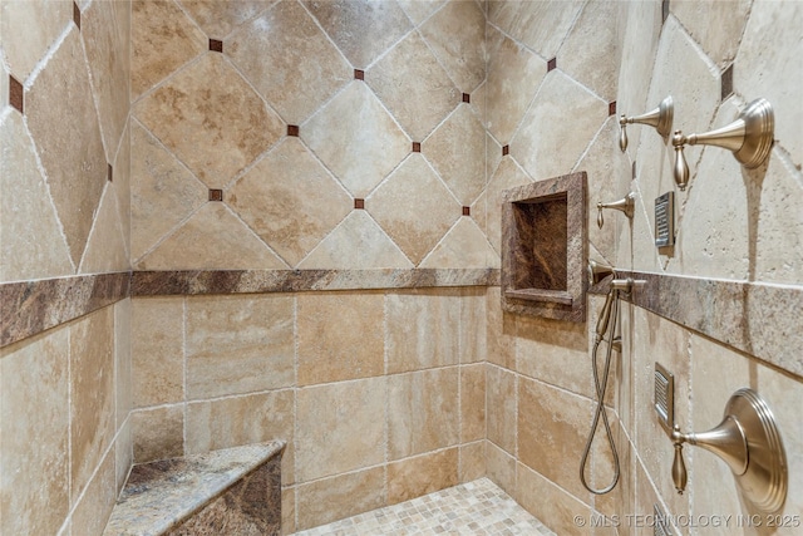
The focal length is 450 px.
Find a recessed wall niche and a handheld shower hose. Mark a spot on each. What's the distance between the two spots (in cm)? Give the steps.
Recessed wall niche: at (546, 249), depth ≈ 185.5 cm
Handheld shower hose: at (600, 385), depth ≈ 148.8 cm
Offset across the image ≈ 47.2 cm
Depth offset = 185.5 − 148.8 = 36.7 cm
Distance = √(offset across the image² + depth offset²) = √(47.2² + 36.7²) = 59.8 cm
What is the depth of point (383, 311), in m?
1.810
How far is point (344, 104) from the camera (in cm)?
174.0
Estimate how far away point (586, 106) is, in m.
1.569
